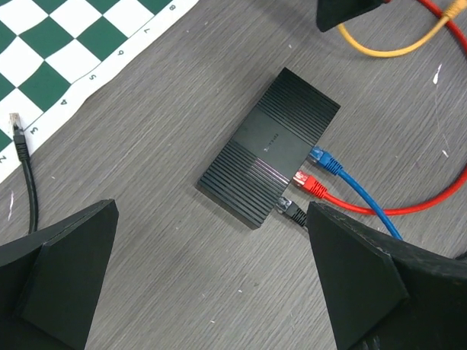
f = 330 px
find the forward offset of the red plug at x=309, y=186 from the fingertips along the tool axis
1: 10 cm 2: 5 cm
1

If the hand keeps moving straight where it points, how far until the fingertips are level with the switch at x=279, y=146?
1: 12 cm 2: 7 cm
1

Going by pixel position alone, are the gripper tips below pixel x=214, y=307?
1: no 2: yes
1

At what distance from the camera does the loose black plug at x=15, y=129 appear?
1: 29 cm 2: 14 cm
1

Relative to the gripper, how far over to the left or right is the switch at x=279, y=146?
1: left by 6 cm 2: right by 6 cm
2

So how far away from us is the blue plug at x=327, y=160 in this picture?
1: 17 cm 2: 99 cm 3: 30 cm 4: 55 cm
3

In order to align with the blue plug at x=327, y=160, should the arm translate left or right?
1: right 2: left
1

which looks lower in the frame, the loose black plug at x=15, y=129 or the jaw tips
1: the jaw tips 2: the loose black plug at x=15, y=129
1

